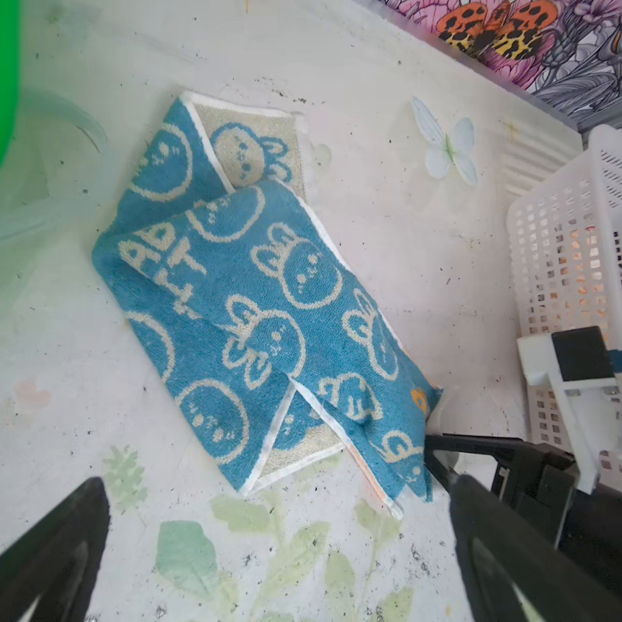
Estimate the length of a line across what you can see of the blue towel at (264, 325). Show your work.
Actual size ≈ 15.0 cm
Opposite edges: (169, 391), (348, 268)
Size in the image = √((348 - 169)² + (391 - 268)²) = 217 px
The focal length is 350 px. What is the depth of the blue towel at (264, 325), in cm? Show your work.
Depth = focal length × actual size / size in the image = 350 × 15.0 / 217 = 24.2 cm
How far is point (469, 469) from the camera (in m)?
0.298
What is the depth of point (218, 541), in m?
0.221
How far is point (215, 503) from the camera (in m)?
0.223
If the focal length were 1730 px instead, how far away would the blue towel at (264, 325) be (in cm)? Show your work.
Depth = focal length × actual size / size in the image = 1730 × 15.0 / 217 = 119.6 cm
